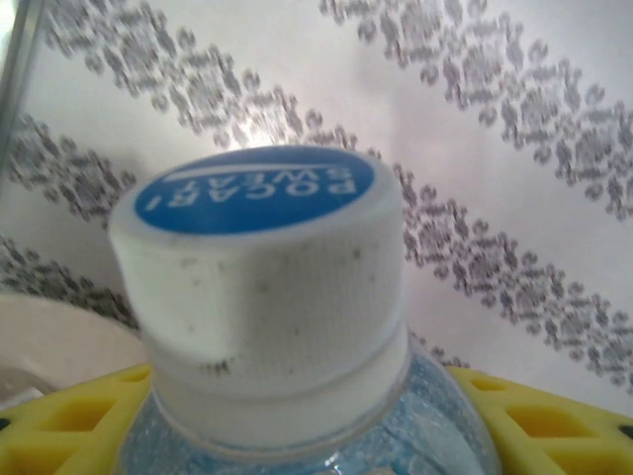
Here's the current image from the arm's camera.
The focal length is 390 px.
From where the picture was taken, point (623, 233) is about 349 mm away.
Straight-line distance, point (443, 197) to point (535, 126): 92 mm.
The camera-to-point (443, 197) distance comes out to 348 mm.
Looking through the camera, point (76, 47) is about 316 mm away.
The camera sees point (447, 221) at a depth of 357 mm.
